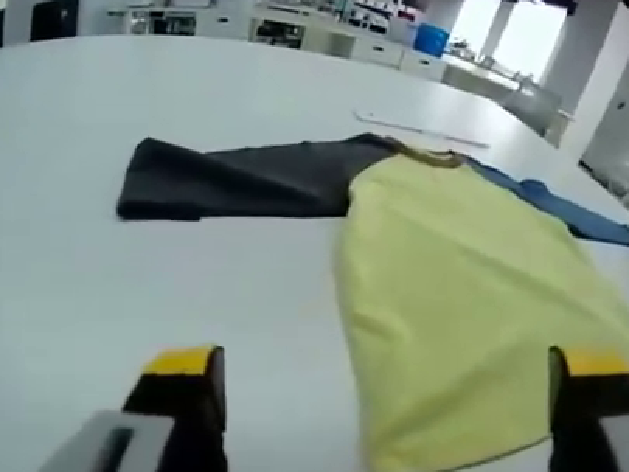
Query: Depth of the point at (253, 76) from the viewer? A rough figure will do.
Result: 63cm
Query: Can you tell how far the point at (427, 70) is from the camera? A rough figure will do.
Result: 225cm
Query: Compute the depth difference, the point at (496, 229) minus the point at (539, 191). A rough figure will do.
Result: -11cm
